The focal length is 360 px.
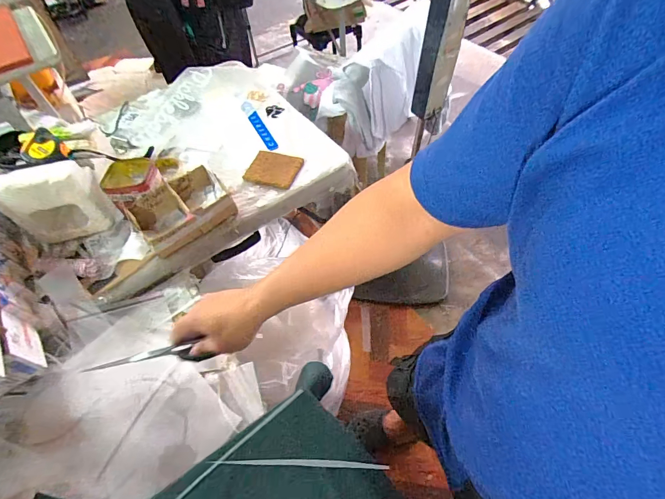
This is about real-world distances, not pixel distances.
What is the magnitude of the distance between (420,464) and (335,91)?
1.113 m

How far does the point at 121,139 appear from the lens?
0.878m

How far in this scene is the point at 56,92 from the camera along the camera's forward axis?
6.772 ft

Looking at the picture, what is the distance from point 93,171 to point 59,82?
202.7 cm

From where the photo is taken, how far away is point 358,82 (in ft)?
3.296

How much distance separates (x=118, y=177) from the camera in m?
0.731

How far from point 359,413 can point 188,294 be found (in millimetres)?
746

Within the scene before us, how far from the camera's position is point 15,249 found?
67.7 centimetres

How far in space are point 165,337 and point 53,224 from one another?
32.0cm

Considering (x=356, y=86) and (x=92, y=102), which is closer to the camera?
(x=356, y=86)

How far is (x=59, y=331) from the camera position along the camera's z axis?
61.5 cm

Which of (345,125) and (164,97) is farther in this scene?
(345,125)

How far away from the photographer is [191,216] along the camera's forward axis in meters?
0.661

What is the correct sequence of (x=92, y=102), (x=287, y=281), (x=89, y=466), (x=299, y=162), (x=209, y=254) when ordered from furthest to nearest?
1. (x=92, y=102)
2. (x=299, y=162)
3. (x=209, y=254)
4. (x=89, y=466)
5. (x=287, y=281)

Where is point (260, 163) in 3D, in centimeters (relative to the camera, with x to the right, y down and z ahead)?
(-16.2, -19.4, 80.2)

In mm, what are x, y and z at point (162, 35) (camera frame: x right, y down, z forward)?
(-565, -709, 1185)

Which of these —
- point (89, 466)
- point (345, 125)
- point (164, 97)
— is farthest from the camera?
point (345, 125)

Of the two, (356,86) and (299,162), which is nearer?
(299,162)

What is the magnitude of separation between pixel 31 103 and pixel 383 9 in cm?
182.6

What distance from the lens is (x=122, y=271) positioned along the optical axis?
0.659 metres

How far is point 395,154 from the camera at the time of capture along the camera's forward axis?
74.29 inches

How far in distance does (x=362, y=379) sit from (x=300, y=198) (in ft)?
2.430

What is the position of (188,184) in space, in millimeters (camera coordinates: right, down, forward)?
(-300, -136, 745)
